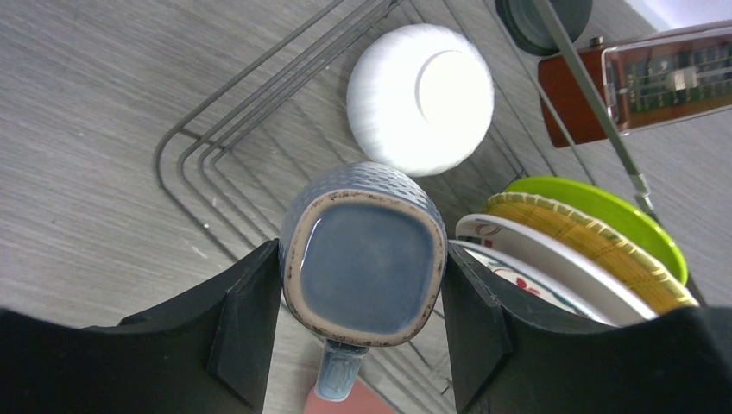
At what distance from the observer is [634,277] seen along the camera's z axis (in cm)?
22.3

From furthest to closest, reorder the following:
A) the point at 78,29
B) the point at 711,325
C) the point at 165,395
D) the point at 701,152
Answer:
1. the point at 701,152
2. the point at 78,29
3. the point at 165,395
4. the point at 711,325

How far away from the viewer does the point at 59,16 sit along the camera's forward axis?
0.25m

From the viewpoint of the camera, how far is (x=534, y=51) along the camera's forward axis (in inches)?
14.56

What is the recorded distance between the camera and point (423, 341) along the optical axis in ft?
1.22

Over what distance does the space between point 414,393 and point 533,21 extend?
384mm

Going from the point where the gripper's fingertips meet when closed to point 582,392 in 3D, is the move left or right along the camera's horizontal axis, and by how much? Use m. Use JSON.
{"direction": "right", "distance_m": 0.035}

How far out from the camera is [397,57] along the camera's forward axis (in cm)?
25.3

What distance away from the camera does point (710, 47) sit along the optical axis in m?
0.27

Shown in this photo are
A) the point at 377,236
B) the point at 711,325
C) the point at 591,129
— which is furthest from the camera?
the point at 591,129

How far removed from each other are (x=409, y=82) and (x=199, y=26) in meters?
0.16

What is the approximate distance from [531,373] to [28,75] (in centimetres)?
33.4

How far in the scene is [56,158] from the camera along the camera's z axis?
0.26 m

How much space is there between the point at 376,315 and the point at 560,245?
143 mm

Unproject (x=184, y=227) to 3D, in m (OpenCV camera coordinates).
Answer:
(-0.141, 0.015, 0.288)

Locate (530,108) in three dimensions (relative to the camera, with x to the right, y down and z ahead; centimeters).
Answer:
(16.9, -10.3, 38.2)

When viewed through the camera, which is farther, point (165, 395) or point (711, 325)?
point (165, 395)

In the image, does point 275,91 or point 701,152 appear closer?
point 275,91

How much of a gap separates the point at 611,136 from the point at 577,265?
0.13 meters

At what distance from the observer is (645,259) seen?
0.701ft

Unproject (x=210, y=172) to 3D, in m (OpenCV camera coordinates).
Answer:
(-0.122, -0.028, 0.290)

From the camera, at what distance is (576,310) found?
19.7cm

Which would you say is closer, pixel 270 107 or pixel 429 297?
pixel 429 297

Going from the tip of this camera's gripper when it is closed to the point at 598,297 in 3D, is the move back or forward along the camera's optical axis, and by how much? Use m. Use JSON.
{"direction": "forward", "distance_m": 0.050}

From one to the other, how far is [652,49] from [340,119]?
258mm

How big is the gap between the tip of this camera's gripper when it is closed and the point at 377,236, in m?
0.04

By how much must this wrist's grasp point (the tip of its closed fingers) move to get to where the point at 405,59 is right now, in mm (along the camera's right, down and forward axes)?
(30, -119, 101)
